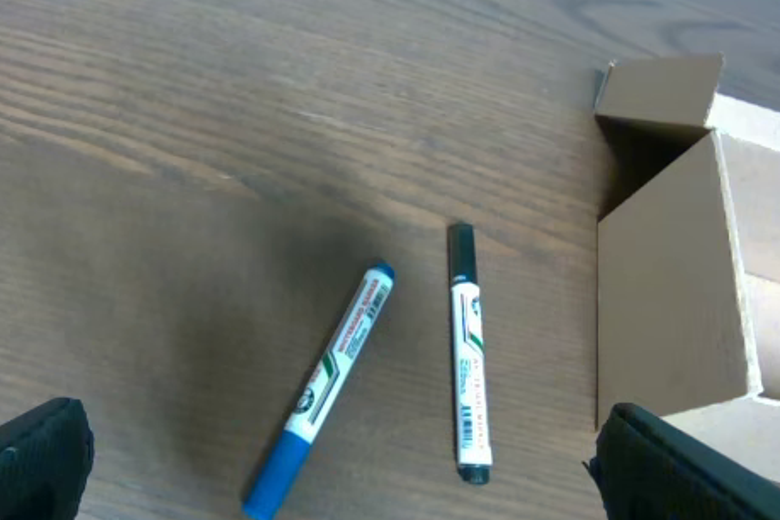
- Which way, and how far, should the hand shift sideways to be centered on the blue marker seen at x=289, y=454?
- Looks like 22 mm left.
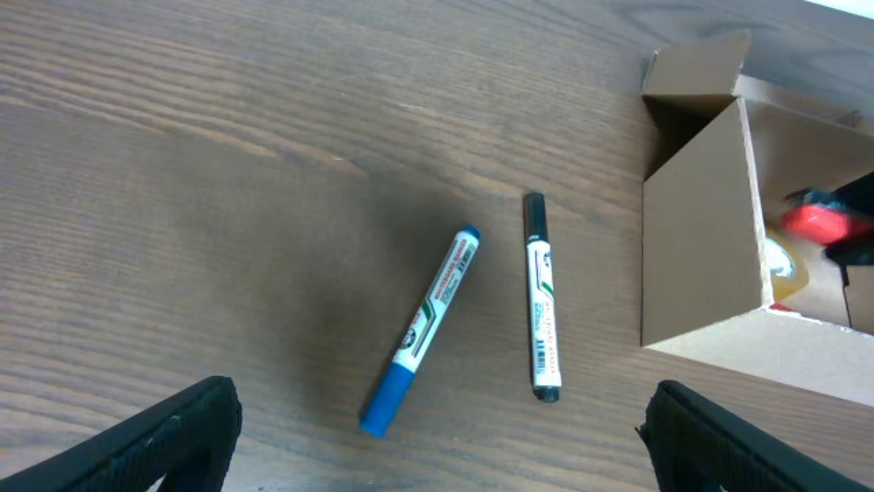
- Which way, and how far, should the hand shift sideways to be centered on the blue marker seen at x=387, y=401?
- Looks like 28 mm left.
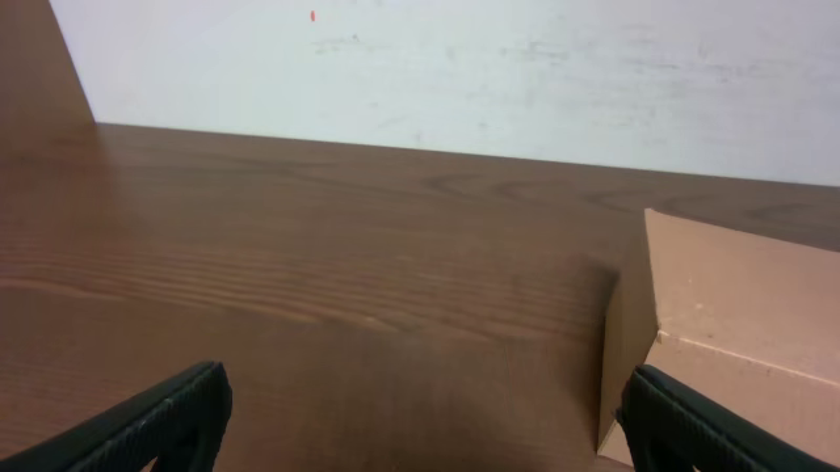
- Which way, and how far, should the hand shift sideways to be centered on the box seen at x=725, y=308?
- Looks like 149 mm right.
